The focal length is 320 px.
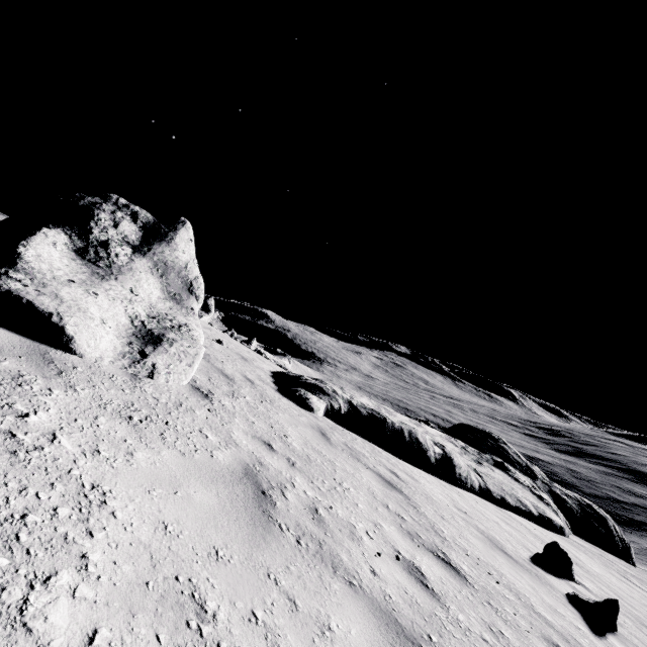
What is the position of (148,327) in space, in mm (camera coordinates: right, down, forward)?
(-2760, 56, 5090)

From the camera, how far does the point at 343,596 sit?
2500 mm

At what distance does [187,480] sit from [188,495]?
0.65 feet

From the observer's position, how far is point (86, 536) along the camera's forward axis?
175 centimetres

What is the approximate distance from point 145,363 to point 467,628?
4713 millimetres

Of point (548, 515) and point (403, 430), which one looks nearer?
point (403, 430)

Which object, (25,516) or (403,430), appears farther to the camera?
(403,430)

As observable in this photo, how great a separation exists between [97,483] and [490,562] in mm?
6014

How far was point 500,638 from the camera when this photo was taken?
3244 mm

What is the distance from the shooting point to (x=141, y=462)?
8.56 feet

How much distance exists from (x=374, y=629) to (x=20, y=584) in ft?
7.33

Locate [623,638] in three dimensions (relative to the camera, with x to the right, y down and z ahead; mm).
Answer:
(4991, 5244, 5387)

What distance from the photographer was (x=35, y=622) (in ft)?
4.23

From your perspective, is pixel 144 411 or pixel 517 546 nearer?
pixel 144 411

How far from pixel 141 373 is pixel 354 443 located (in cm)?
562

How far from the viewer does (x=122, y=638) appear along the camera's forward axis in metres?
1.41

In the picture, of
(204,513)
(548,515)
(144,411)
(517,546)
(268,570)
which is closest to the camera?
(268,570)

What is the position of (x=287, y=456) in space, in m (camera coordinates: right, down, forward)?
(-0.52, 1.91, 4.66)

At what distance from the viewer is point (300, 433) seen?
6.22 metres

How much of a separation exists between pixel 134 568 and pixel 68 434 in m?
1.23

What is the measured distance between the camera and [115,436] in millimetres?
2742

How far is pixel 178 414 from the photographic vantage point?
12.6ft

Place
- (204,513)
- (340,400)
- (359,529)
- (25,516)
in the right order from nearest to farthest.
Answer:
(25,516) < (204,513) < (359,529) < (340,400)
